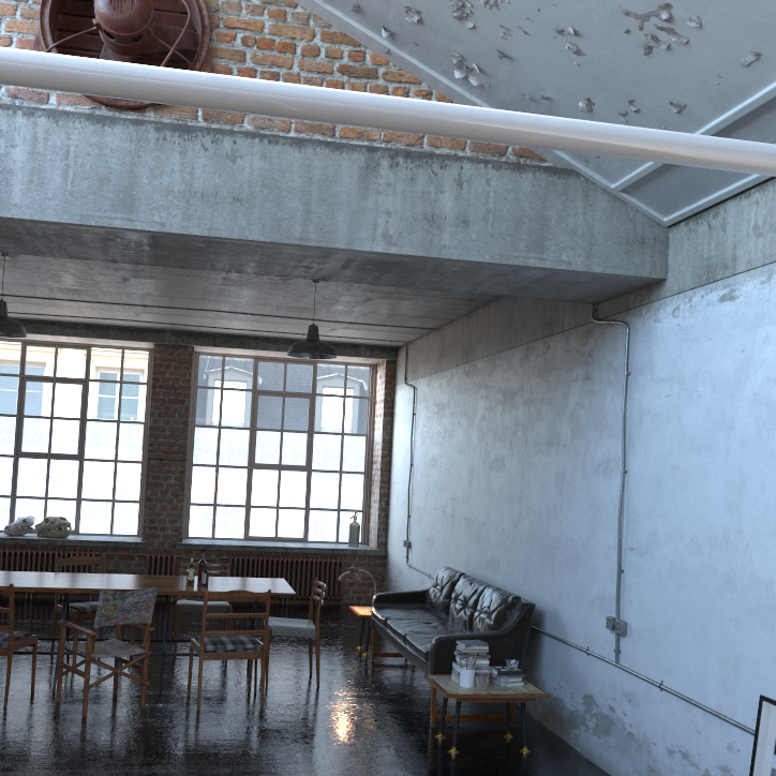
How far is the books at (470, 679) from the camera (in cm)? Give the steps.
Opposite edges: (450, 676), (490, 677)
Real span ≈ 31.0 cm
Span in pixels = √((490 - 450)² + (677 - 676)²) = 40 px
Focal length ≈ 950 px
Distance = focal length · real span / span in pixels = 950 · 31.0 / 40 = 736.2 cm
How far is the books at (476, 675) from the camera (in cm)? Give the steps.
Opposite edges: (450, 675), (490, 677)
Real span ≈ 30.8 cm
Span in pixels = √((490 - 450)² + (677 - 675)²) = 40 px
Distance = focal length · real span / span in pixels = 950 · 30.8 / 40 = 731.5 cm
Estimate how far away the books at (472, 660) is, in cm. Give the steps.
Opposite edges: (455, 659), (489, 659)
Real span ≈ 27.0 cm
Span in pixels = 489 - 455 = 34 px
Distance = focal length · real span / span in pixels = 950 · 27.0 / 34 = 754.4 cm
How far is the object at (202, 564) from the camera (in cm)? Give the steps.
Opposite edges: (202, 548), (203, 586)
Real span ≈ 35.6 cm
Span in pixels = √((203 - 202)² + (586 - 548)²) = 38 px
Distance = focal length · real span / span in pixels = 950 · 35.6 / 38 = 890.0 cm
